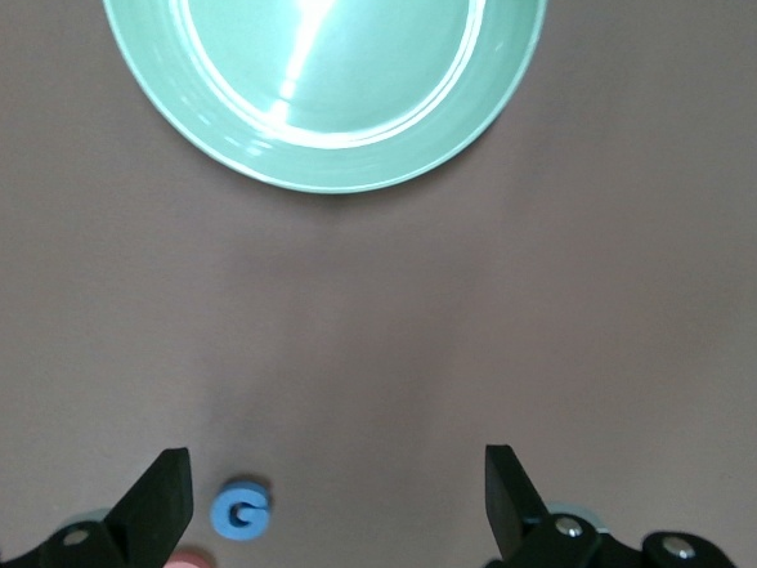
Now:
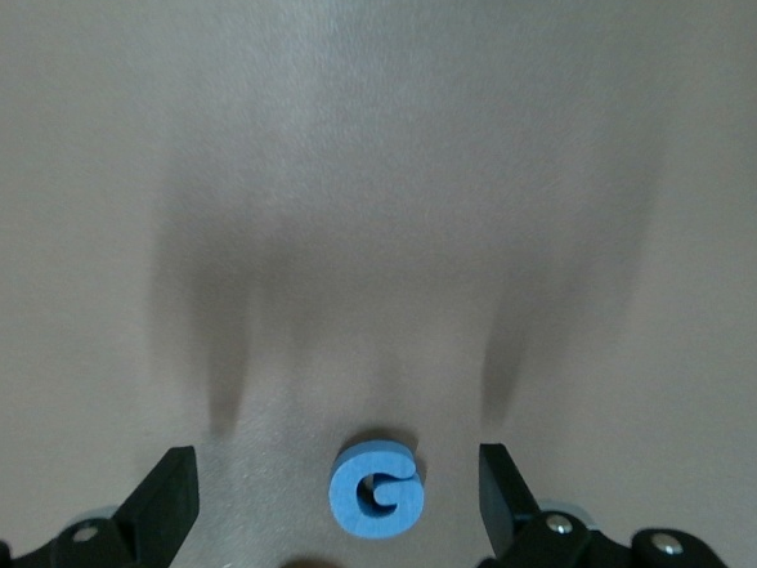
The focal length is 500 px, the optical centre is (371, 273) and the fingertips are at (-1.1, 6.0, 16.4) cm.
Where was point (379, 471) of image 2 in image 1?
[243, 501]
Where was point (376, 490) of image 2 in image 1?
[240, 511]
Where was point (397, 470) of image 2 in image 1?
[254, 501]
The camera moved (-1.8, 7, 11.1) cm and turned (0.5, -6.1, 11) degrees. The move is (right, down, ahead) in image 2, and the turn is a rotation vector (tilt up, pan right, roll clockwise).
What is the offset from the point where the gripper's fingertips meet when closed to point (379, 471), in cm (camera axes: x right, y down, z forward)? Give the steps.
Same point in image 1: (243, 501)
Lens distortion: small
Without the rotation = (243, 501) rotated by (-0.5, 6.1, -11) degrees = (343, 517)
Shift in y = 517 - 471 = 46 px
Pixels from centre = 517 - 273 = 244 px
Depth = (focal length * move down - pixels from centre * move ahead) / shift = (500 * 7 - 244 * 11.1) / 46 = (3500 - 2708.4) / 46 = 791.6 / 46 = 17.2 cm
Right of the camera = (x - centre x) * depth / focal length = (379 - 371) * 17.2 / 500 = 0.3 cm
Down from the camera = (y - centre y) * depth / focal length = (471 - 273) * 17.2 / 500 = 6.8 cm
From the fingertips = (right, down, depth) - fingertips = (0.3, 6.8, 17.2) - (-1.1, 6.0, 16.4) = (1.4, 0.8, 0.8) cm
Between the fingers? maybe
